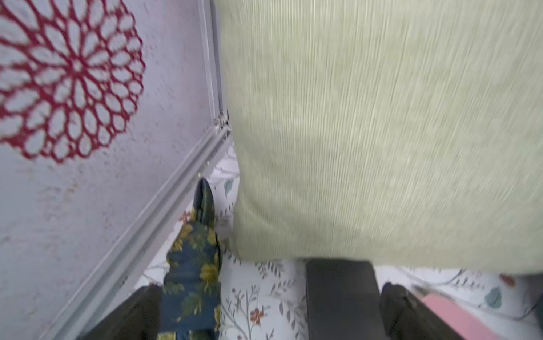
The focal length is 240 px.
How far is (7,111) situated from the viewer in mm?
191

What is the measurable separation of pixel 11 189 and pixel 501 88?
34.5 cm

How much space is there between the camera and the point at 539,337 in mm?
240

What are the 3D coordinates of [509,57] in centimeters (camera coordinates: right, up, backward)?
(10.9, 4.8, -10.7)

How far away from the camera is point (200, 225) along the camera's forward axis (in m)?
0.24

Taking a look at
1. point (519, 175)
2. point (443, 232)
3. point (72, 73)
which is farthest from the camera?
point (72, 73)

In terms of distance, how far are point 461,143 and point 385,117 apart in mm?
46

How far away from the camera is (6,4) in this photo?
172 mm

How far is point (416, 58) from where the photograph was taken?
0.371 ft

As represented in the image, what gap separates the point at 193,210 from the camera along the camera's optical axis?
9.97 inches

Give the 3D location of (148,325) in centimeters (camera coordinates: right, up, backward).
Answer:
(-4.6, -5.4, -9.4)

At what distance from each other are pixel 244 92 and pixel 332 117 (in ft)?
0.21

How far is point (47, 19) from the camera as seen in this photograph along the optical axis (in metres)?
0.20

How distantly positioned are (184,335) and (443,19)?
252 millimetres

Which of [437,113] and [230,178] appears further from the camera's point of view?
[230,178]

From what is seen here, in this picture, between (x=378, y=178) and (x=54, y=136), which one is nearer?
(x=378, y=178)

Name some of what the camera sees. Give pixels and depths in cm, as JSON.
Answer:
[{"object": "dark flowered strip", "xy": [190, 284], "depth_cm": 21.3}]

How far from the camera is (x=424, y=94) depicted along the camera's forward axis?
12.1cm
